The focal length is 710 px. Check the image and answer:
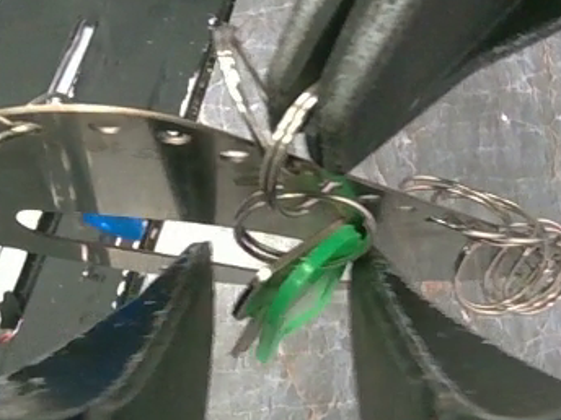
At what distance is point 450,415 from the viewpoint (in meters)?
0.062

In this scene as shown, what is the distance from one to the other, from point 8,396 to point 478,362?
0.053m

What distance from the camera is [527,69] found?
1.293 ft

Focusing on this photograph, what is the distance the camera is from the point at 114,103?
0.371m

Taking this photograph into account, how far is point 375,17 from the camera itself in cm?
8.1

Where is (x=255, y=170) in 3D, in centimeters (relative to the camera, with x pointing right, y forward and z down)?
(-0.4, 10.7, -0.6)

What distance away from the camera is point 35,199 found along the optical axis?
120mm

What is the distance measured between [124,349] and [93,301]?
0.819ft

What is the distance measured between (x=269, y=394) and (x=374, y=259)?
0.689 ft

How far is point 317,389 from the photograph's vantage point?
1.071 ft

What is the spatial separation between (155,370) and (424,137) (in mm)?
308

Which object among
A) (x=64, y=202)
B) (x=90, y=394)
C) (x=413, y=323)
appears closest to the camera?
(x=90, y=394)

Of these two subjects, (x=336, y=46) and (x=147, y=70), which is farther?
(x=147, y=70)

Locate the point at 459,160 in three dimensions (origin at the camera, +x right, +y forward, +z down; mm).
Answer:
(95, 371, -27)

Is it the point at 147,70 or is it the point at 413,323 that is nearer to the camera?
the point at 413,323

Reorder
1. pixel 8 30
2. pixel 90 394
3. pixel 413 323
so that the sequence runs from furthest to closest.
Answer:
pixel 8 30
pixel 413 323
pixel 90 394

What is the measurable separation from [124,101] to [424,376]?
30.8cm

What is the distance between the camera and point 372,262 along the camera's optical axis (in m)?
0.128

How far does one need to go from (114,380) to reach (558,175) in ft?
1.119

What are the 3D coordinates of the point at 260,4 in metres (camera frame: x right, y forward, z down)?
(-0.011, 0.391, -0.116)

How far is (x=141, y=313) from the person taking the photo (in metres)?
0.104

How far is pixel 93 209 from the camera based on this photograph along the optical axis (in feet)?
0.398
